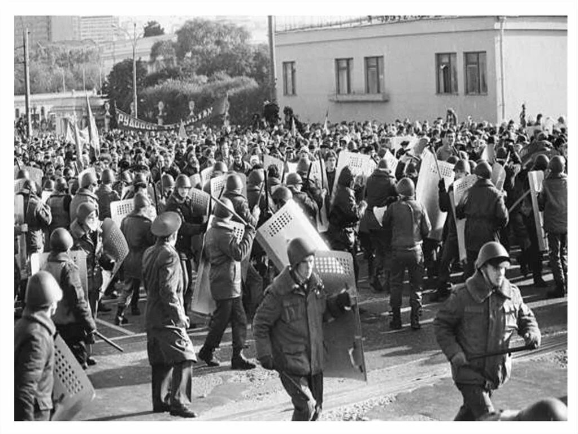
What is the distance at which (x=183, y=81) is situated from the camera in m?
35.9

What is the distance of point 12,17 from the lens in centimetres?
1002

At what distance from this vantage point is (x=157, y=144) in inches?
919

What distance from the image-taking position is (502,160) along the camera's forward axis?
15938 mm

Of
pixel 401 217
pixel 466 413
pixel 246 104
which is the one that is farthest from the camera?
pixel 246 104

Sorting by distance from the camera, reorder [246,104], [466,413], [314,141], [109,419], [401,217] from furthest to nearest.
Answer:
[246,104] → [314,141] → [401,217] → [109,419] → [466,413]

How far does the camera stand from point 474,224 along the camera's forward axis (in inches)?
499

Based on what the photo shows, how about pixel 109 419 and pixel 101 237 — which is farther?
pixel 101 237

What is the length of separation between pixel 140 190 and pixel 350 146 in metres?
6.05

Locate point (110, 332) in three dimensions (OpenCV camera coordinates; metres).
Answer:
(-2.07, 1.34, 12.65)

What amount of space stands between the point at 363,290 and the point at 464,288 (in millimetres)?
6581

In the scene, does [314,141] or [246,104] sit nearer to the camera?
[314,141]

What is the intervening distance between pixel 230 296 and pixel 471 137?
33.3ft

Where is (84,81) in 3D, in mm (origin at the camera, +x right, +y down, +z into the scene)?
(-4402, -2906, 23499)

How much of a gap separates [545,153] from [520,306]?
8.06 meters

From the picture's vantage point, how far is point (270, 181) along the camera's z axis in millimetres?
14500

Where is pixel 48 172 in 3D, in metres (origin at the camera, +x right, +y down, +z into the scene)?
(-4.03, -0.74, 18.31)

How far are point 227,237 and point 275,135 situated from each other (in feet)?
50.8

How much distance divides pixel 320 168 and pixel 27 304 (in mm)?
9094

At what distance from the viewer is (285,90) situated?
116ft

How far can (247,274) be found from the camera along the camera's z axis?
11922 mm

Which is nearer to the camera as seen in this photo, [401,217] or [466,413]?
[466,413]

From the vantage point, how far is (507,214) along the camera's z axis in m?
12.6
